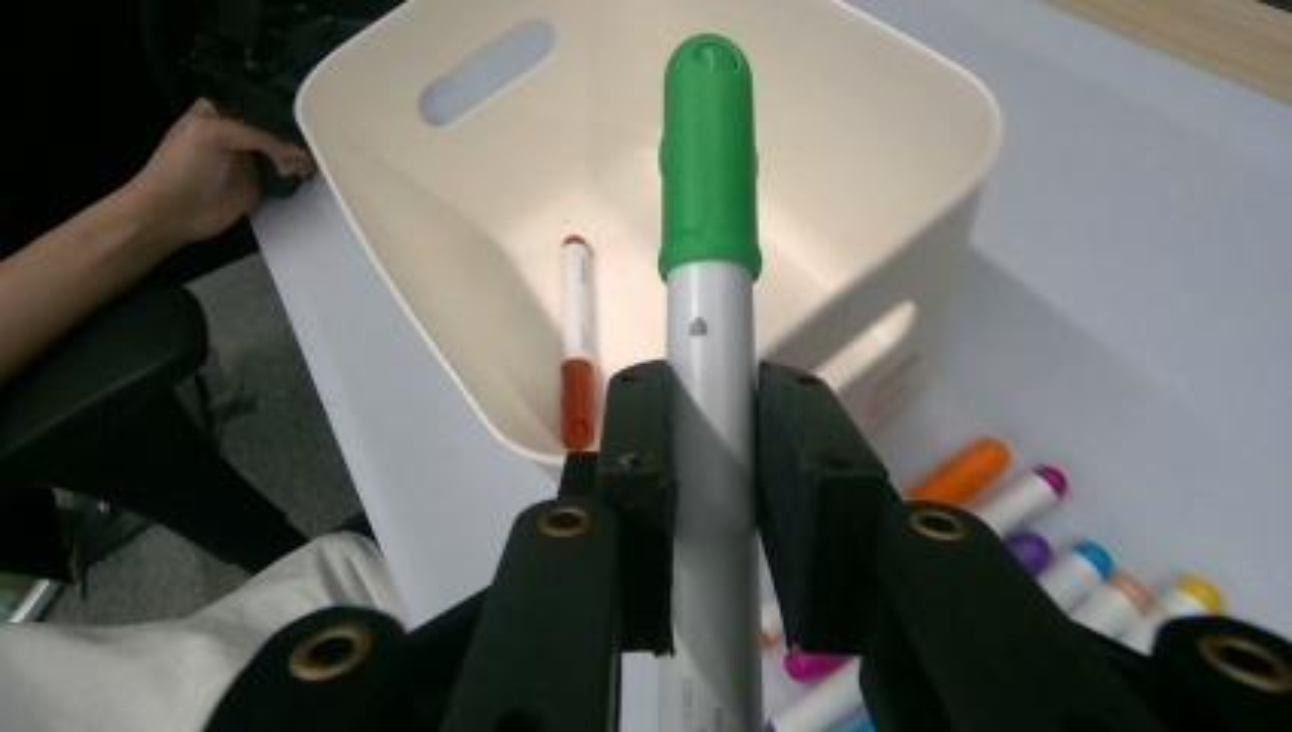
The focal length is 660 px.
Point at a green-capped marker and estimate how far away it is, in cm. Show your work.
Location: (705, 147)
Endpoints: (662, 157), (753, 154)
Size in the image = √((753 - 662)² + (157 - 154)²) = 91 px
True size ≈ 1.7 cm
Depth = focal length × true size / size in the image = 660 × 1.7 / 91 = 12.3 cm
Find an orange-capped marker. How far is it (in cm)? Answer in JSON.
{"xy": [967, 474], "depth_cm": 27.3}
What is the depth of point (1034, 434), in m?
0.288
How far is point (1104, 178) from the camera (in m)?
0.340
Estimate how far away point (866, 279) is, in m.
0.176
